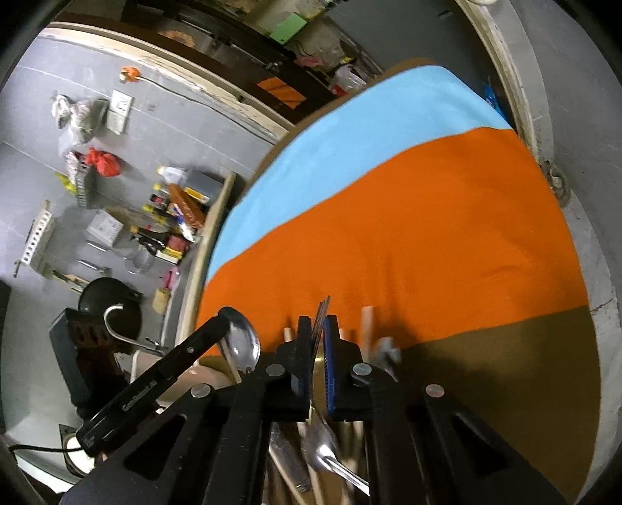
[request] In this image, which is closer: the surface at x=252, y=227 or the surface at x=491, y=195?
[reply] The surface at x=491, y=195.
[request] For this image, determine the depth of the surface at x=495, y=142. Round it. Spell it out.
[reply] Eleven centimetres.
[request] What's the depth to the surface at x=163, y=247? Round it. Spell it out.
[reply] Eighty-two centimetres.
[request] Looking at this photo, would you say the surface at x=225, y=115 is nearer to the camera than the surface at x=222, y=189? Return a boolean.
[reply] True
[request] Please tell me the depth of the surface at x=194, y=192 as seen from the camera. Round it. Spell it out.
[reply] Seventy-two centimetres.
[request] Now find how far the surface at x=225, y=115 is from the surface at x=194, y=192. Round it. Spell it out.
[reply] Twenty-eight centimetres.
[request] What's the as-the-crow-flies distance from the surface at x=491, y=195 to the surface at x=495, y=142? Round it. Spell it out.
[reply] Five centimetres.
